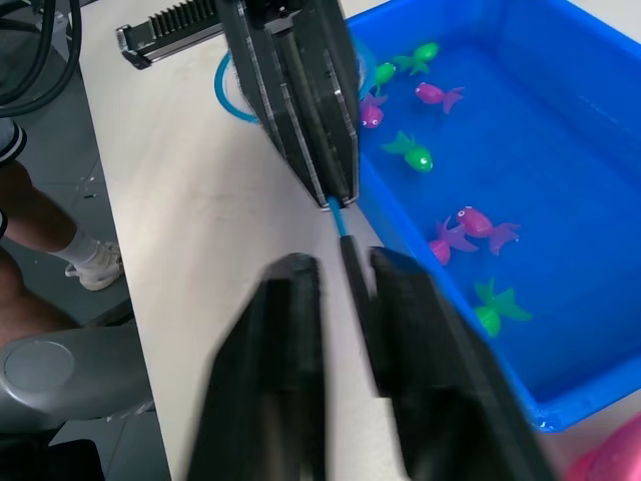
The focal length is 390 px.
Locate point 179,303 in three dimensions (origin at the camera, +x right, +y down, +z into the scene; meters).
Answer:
(-0.104, 0.050, 0.292)

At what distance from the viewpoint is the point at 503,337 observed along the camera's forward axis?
22.2 cm

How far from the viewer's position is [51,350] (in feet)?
1.207

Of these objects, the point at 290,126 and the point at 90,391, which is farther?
the point at 90,391

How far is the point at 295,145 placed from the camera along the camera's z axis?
0.330ft

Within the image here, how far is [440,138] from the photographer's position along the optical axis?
0.990 ft

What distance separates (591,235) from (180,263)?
28.8cm

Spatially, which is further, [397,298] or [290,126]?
[290,126]

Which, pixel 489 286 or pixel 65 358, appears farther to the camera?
pixel 65 358

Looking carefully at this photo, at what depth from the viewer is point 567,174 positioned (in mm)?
270

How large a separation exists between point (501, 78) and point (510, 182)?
0.102 metres

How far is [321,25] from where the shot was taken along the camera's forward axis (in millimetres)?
103

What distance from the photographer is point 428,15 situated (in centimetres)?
30.3

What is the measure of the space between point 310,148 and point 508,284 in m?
0.186

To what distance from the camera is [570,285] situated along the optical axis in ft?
0.764

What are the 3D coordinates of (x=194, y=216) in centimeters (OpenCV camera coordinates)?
(-10.4, -1.6, 32.9)

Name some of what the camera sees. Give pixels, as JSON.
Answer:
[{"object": "net", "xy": [339, 215]}]

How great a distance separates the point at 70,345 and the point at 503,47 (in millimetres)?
474
